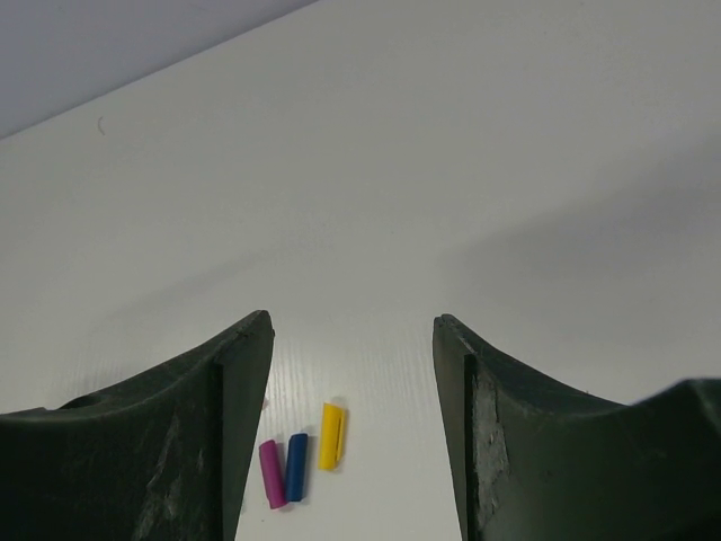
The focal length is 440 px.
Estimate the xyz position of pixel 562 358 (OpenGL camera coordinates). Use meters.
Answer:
(0.119, -0.056, -0.271)

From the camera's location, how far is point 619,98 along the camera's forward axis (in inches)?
12.88

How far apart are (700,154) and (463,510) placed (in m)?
0.307

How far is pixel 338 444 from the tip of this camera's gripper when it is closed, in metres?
0.175

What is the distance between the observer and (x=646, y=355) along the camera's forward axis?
0.845ft

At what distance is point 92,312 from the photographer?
41.8cm

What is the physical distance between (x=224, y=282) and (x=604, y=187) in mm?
305

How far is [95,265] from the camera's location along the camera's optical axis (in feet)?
1.455

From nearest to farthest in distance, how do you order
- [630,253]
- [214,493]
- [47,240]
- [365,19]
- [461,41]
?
1. [214,493]
2. [630,253]
3. [461,41]
4. [365,19]
5. [47,240]

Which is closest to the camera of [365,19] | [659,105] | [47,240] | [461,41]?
[659,105]

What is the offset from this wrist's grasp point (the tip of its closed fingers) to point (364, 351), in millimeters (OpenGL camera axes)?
(0, -43, -166)

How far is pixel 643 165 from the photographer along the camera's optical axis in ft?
0.990

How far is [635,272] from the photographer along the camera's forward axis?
27.7 centimetres

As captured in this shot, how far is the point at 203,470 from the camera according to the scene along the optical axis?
0.288ft

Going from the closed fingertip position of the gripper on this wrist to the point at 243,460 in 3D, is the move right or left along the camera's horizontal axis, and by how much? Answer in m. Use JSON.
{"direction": "left", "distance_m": 0.030}

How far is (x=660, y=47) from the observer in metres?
0.333

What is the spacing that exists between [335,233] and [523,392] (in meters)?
0.294

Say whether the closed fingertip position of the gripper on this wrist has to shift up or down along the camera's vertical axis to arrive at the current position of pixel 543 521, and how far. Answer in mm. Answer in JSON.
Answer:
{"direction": "down", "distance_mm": 19}

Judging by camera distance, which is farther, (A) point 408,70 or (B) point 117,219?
(B) point 117,219

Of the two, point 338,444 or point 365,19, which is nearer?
point 338,444

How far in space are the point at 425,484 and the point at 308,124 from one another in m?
0.322

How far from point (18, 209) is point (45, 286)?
0.144 m

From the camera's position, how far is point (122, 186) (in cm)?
47.9

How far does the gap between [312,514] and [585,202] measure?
10.91 inches

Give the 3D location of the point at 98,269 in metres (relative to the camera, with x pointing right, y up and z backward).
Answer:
(-0.270, -0.003, -0.439)

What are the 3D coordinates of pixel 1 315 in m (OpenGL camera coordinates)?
(-0.386, -0.050, -0.461)
